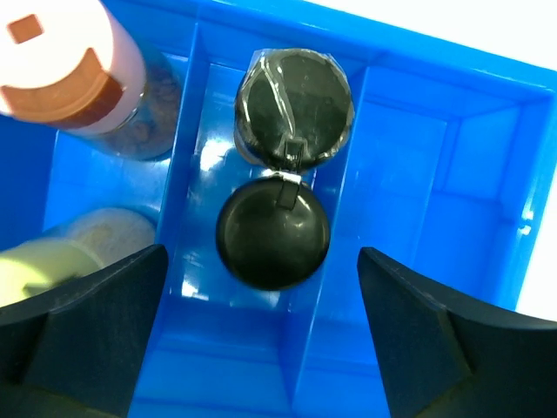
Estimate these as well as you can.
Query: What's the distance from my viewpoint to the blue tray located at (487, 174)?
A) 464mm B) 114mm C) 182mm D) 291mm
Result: C) 182mm
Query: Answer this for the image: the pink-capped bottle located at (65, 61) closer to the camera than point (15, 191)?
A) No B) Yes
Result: B) Yes
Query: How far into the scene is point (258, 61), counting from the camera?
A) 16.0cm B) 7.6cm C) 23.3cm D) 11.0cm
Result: D) 11.0cm
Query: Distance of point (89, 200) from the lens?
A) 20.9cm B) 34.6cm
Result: A) 20.9cm
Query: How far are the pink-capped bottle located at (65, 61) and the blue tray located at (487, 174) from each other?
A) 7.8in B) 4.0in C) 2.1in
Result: A) 7.8in
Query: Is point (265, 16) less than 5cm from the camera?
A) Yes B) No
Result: B) No
